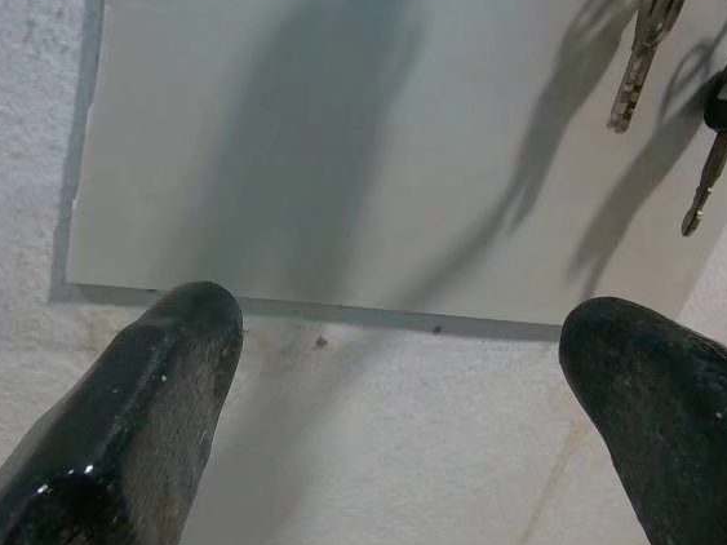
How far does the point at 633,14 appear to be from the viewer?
20.3 cm

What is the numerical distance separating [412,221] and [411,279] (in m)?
0.03

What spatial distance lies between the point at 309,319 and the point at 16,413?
0.11m

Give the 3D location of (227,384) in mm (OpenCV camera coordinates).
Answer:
(-25, 21, 97)

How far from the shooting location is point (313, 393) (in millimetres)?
231

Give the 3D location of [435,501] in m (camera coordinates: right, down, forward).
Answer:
(0.041, 0.130, 0.296)

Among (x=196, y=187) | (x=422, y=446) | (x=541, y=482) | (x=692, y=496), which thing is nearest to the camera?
(x=692, y=496)

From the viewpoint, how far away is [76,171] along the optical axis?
6.27 inches

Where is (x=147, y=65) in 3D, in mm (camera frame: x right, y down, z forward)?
(-63, -61, 153)

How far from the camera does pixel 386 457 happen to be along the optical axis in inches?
10.44

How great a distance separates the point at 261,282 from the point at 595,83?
15.7cm

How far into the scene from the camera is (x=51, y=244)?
0.544ft

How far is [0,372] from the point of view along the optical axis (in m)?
0.18

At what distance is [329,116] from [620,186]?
0.478 ft

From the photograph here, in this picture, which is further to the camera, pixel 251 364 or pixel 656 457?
pixel 251 364

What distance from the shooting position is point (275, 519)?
0.834 ft

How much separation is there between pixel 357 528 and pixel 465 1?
0.836 ft

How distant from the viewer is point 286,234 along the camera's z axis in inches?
7.53

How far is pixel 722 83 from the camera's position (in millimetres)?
226

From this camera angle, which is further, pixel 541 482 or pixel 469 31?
pixel 541 482

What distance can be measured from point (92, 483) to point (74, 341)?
0.15 m

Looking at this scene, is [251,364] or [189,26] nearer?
[189,26]

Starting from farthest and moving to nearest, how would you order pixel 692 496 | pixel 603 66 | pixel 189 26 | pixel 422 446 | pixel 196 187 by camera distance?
pixel 422 446 > pixel 603 66 > pixel 196 187 > pixel 189 26 > pixel 692 496
